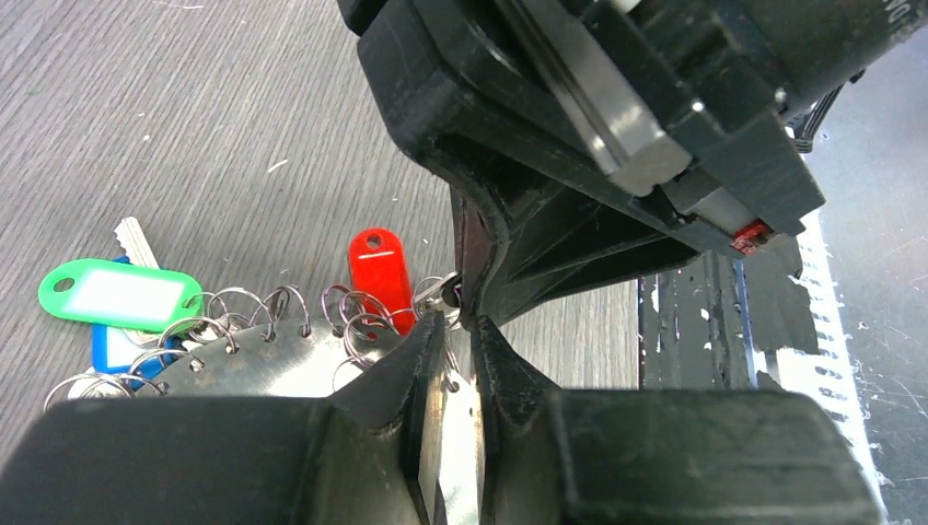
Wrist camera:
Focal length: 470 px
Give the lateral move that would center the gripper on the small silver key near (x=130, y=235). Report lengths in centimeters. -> 11.8 centimeters to the left
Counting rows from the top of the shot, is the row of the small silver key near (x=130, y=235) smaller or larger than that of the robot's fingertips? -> Smaller
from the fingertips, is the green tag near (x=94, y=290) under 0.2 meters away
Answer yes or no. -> Yes
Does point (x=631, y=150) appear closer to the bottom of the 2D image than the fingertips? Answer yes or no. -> No
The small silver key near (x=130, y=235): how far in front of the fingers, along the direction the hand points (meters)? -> Approx. 0.035 meters
